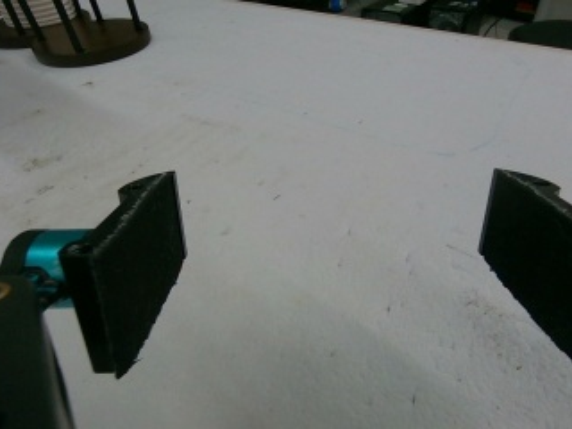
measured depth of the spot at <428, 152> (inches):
8.6
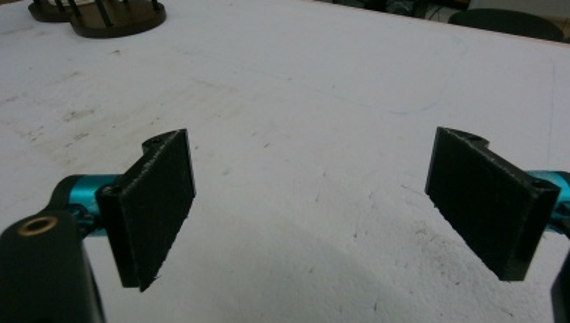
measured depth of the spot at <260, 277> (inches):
5.1
